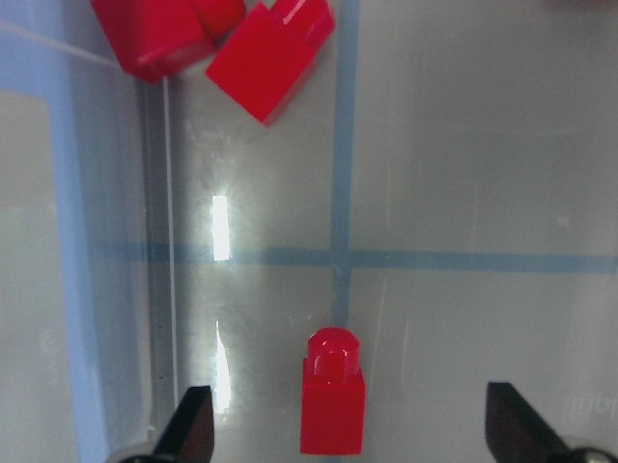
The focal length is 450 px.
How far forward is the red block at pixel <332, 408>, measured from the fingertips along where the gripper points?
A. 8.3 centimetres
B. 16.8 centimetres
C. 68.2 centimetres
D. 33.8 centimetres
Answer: A. 8.3 centimetres
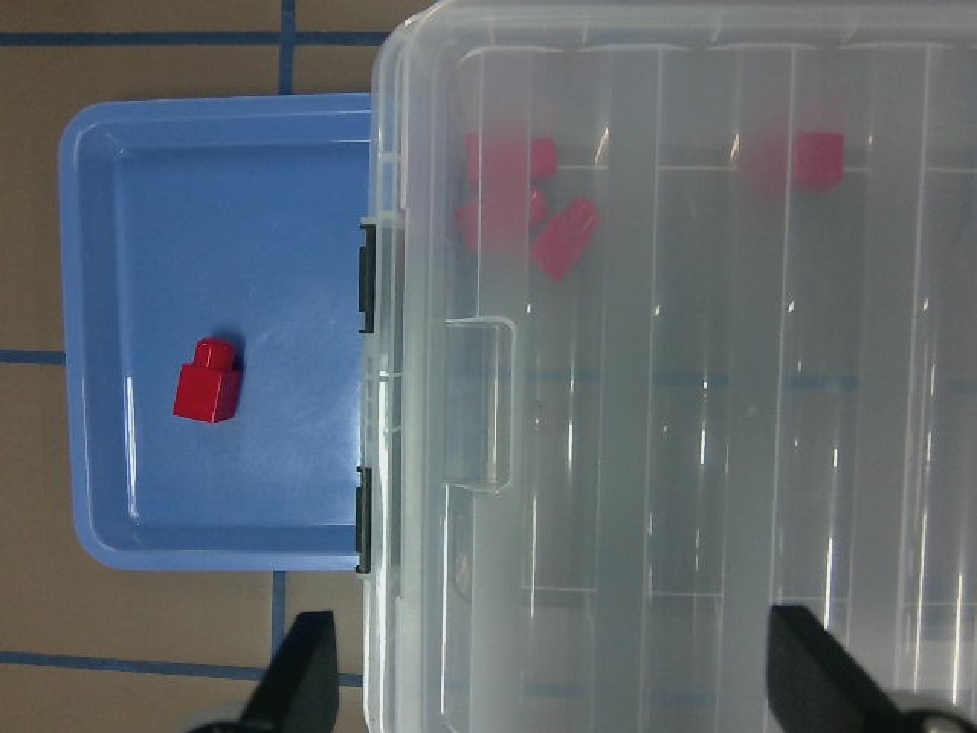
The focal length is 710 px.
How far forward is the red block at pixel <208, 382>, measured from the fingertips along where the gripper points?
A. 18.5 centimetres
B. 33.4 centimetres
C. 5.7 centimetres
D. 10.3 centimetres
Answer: B. 33.4 centimetres
